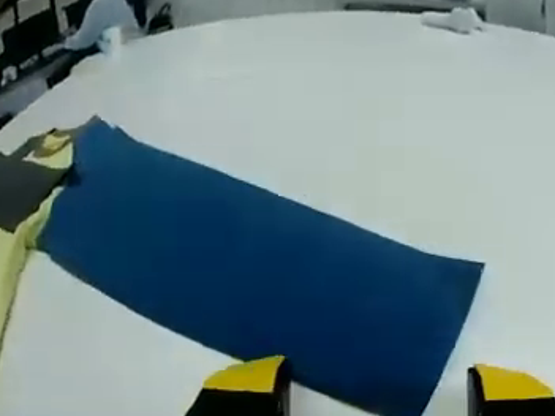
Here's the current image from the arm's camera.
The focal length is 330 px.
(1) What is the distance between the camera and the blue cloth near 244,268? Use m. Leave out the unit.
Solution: 0.179
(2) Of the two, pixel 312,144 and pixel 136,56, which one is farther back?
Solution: pixel 136,56
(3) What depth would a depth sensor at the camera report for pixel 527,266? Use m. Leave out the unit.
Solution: 0.143
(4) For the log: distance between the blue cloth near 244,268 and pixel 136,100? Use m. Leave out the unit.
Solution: 0.380
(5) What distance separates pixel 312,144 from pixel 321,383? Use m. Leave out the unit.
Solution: 0.189
